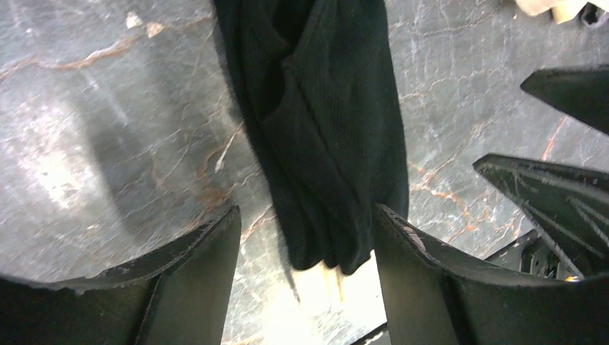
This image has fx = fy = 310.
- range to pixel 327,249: 17.3 cm
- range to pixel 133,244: 13.4 cm
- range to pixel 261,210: 15.9 cm
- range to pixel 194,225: 14.4 cm
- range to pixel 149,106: 12.5 cm
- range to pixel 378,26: 14.4 cm
